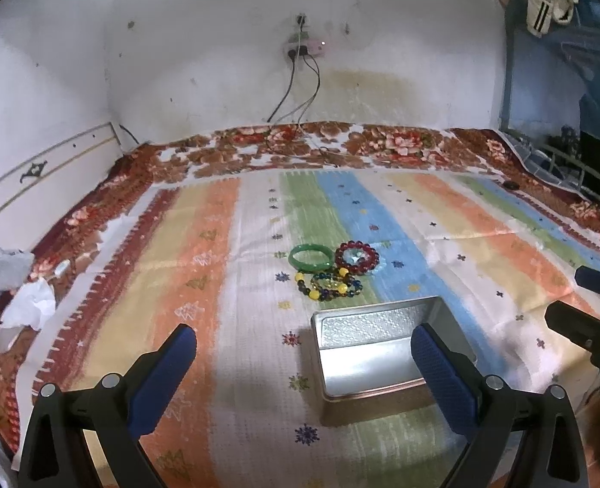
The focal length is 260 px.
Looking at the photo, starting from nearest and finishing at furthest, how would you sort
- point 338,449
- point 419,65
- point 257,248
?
point 338,449
point 257,248
point 419,65

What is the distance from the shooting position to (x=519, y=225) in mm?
511

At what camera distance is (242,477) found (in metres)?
0.157

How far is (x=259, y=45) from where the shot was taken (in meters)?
0.916

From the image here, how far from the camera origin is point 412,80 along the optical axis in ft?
3.365

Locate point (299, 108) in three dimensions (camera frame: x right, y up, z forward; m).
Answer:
(-0.005, 0.623, 1.097)

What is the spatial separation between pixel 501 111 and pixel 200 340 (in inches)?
70.62

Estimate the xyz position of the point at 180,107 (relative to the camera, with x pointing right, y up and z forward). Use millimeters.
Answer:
(-560, 648, 1033)

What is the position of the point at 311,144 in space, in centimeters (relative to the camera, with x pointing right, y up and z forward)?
(4.5, 40.5, 101.7)

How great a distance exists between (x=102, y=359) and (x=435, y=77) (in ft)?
5.112

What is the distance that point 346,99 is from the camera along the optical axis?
1081 millimetres

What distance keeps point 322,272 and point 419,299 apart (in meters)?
0.175

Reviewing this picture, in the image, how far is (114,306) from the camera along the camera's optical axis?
1.064 feet

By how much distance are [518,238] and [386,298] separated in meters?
0.427

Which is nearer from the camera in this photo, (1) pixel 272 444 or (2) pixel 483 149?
(1) pixel 272 444

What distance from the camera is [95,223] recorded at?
0.555 m

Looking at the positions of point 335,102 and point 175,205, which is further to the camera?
point 335,102

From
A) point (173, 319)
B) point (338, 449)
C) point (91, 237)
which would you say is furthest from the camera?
point (91, 237)

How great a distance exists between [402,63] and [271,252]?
1.163 metres

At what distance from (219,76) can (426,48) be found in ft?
3.288

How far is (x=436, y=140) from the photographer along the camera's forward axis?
40.06 inches

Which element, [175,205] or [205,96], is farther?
[205,96]

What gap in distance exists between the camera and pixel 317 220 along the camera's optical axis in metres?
0.537
